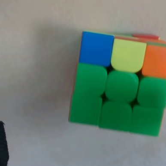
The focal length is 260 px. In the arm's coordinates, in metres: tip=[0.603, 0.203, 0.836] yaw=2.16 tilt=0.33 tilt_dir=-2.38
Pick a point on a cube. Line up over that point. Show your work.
Cube: at (122, 85)
Spot straight below the gripper: (113, 123)
Gap right in the image ≈ 0.005 m
Gap up in the image ≈ 0.021 m
Image right, in the arm's axes = (cos(yaw), sin(yaw)) = (cos(2.16), sin(2.16)) = (-0.556, 0.831)
Image up, in the arm's axes = (-sin(yaw), cos(yaw)) = (-0.831, -0.556)
Move = gap right × image right + gap up × image up = 0.005 × (-0.556, 0.831) + 0.021 × (-0.831, -0.556) = (-0.020, -0.008) m
Goal = tip + move = (0.603, 0.203) + (-0.020, -0.008) = (0.583, 0.195) m
Distance to move = √((-0.020)² + (-0.008)²) = 0.022 m
Lined up before the move (within 0.02 m)? 0.022 ≥ 0.02, so no
